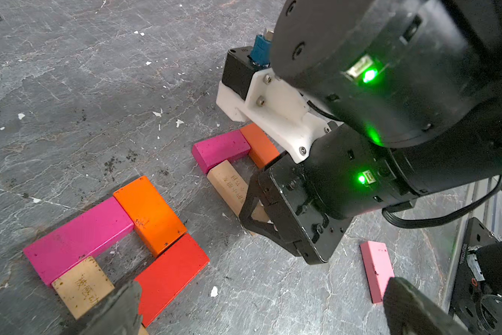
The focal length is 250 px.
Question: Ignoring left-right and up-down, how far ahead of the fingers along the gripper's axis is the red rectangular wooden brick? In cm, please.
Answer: About 7cm

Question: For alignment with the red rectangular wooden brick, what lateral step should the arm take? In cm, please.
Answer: Left by 7cm

